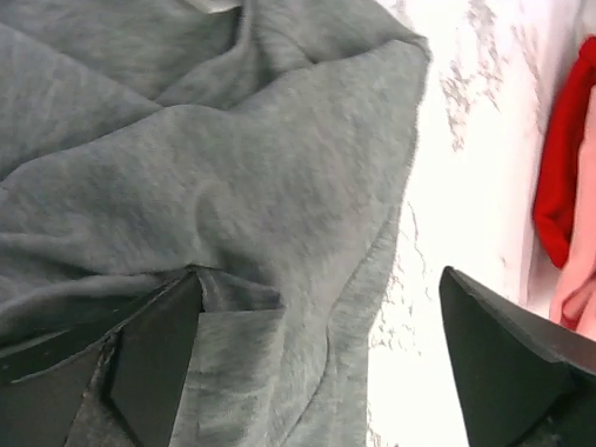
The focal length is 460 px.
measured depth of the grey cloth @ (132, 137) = 13.1cm
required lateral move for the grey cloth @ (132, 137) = left
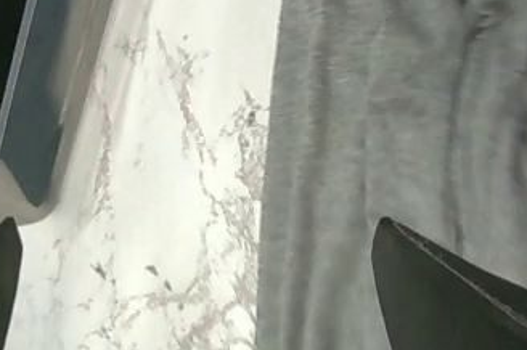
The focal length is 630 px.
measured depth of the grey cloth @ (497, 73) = 28.8cm
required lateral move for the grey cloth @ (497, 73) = right
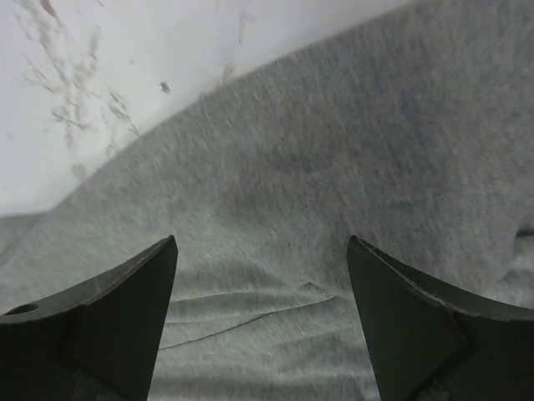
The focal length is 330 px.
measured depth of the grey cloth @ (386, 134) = 16.2cm
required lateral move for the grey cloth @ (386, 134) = right
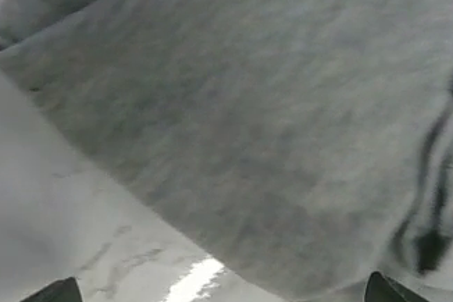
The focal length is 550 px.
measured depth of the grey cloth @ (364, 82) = 17.3cm
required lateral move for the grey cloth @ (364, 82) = right
